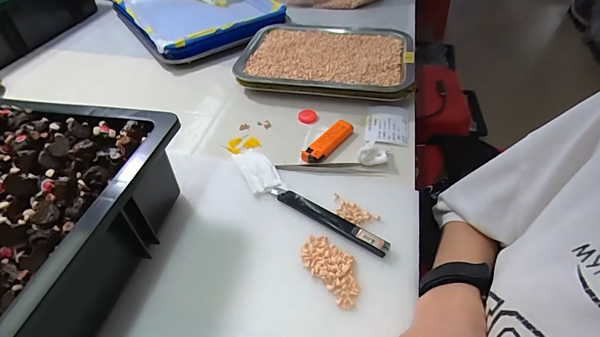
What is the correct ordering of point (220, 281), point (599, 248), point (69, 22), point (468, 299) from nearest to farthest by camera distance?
point (599, 248), point (468, 299), point (220, 281), point (69, 22)

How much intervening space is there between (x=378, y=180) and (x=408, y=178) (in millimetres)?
34

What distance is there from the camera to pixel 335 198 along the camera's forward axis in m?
0.35

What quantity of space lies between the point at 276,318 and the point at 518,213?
225 millimetres

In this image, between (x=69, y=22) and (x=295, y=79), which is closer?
(x=295, y=79)

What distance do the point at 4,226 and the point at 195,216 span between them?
14.8 centimetres

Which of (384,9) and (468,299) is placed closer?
(468,299)

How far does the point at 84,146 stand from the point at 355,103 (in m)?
0.33

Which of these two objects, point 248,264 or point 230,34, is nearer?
point 248,264

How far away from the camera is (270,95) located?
48.2 centimetres

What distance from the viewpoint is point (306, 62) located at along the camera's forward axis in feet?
1.66

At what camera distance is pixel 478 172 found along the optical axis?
33.5cm

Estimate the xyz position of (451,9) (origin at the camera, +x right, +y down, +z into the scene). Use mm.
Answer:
(1085, -1141, 2379)

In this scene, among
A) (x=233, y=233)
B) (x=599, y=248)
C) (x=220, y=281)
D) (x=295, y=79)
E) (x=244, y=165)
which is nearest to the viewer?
(x=599, y=248)

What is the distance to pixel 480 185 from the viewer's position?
0.33 m

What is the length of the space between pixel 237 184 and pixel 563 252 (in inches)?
11.28

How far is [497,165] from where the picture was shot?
315 mm

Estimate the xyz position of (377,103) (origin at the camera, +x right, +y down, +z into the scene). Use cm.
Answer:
(10.7, -9.1, 46.1)

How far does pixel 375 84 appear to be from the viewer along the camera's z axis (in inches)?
17.94

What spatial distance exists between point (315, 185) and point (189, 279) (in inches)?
6.15

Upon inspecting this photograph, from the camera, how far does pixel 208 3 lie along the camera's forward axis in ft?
2.23

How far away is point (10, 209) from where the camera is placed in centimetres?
27.3

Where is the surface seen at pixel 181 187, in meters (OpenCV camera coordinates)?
(-0.132, 0.021, 0.371)
